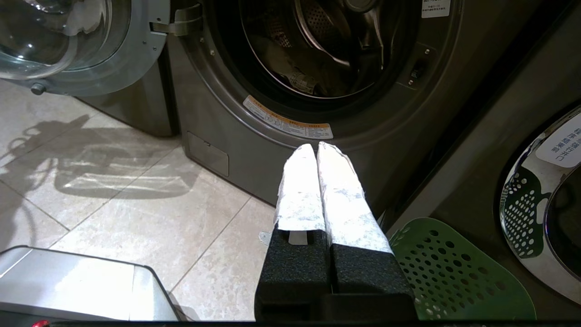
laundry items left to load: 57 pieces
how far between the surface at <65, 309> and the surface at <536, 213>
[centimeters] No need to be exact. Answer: 79 cm
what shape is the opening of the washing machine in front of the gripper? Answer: it's round.
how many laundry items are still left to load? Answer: there are 57 pieces left to load.
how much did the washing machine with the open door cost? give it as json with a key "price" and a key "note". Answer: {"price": null, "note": "can't tell the price from the photo"}
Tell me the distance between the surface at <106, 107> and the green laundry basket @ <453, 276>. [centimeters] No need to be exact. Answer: 118 cm
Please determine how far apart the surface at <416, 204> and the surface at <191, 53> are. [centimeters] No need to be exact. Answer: 63 cm
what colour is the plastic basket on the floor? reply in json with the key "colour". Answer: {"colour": "green"}
